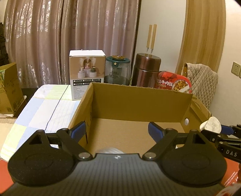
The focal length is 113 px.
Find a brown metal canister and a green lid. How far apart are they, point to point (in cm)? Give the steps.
Brown metal canister: pixel (146, 70), depth ≈ 43.8 cm
Green lid: pixel (109, 59), depth ≈ 42.8 cm
Gap in the image plane ≈ 15.7 cm
Depth gap = 43.8 - 42.8 = 1.0 cm
Total distance = √(gap in the image plane² + depth gap²) = √(15.7² + 1.0²) = 15.7 cm
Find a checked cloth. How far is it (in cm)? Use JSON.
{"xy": [42, 108], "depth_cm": 35.9}
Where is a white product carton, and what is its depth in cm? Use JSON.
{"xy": [86, 74], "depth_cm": 39.5}
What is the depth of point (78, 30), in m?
1.044
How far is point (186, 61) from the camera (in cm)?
55.8
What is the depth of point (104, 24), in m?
1.081
